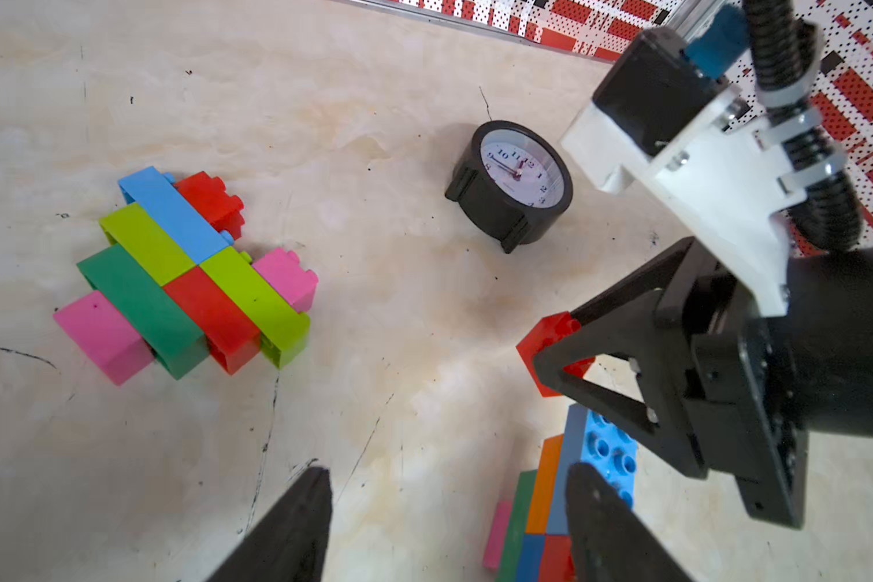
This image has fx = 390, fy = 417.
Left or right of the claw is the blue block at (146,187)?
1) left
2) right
1
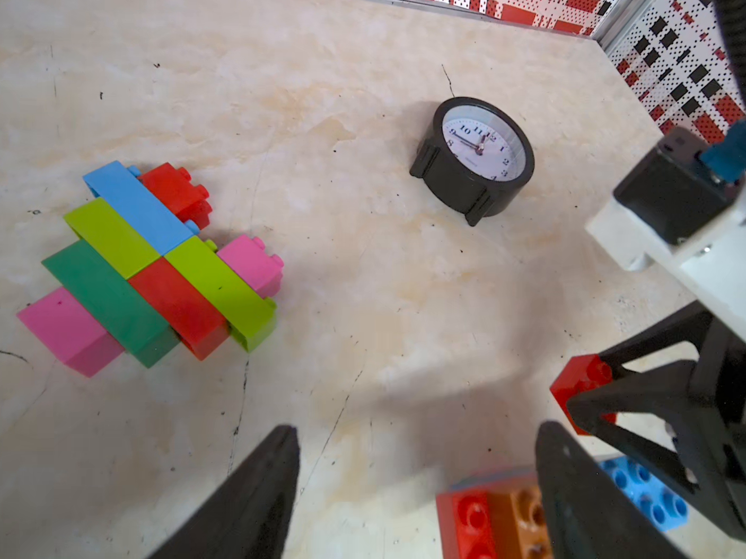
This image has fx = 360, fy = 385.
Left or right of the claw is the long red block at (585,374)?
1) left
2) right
2
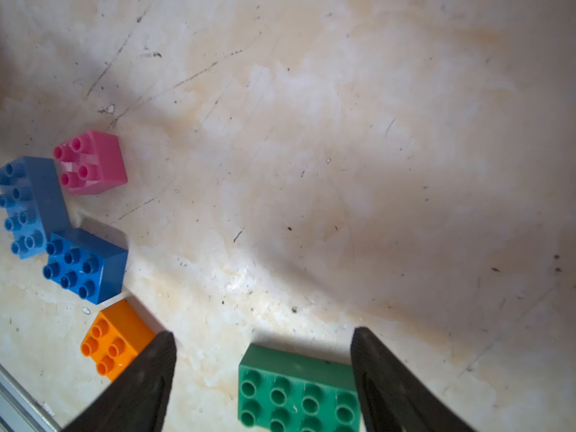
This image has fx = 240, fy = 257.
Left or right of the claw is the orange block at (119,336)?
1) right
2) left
2
